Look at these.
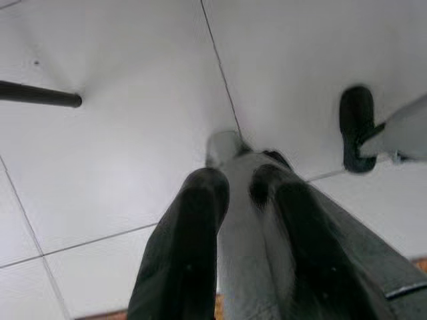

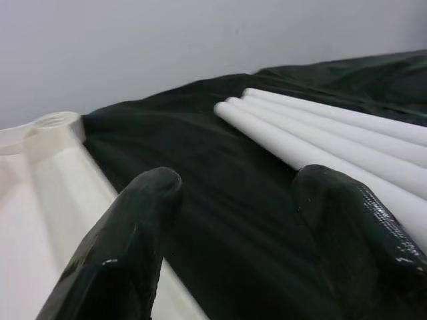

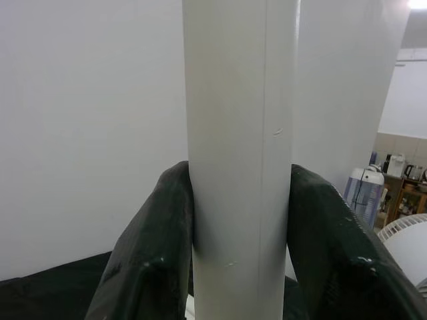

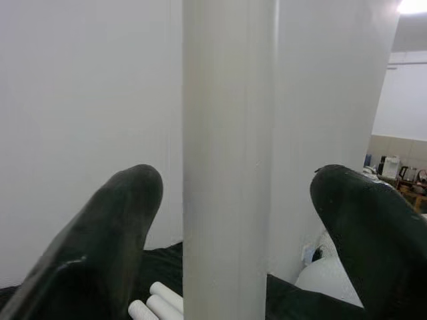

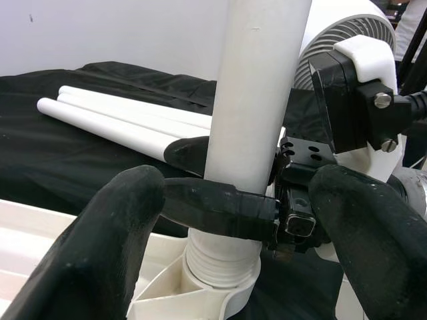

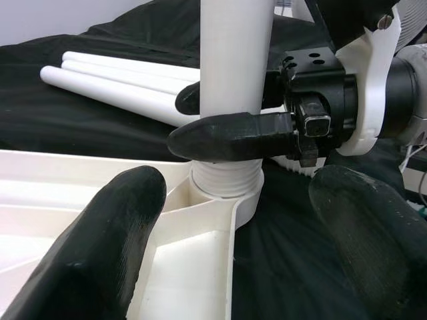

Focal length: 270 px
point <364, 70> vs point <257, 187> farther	point <257, 187>
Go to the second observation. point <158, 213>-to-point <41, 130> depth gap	29.4 centimetres
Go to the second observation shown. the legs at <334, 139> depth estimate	31.2 centimetres
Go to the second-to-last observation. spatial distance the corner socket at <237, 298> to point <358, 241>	13.1 centimetres
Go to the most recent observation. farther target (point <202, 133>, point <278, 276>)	point <278, 276>
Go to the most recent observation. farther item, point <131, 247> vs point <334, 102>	point <334, 102>
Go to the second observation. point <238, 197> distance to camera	29.5 centimetres
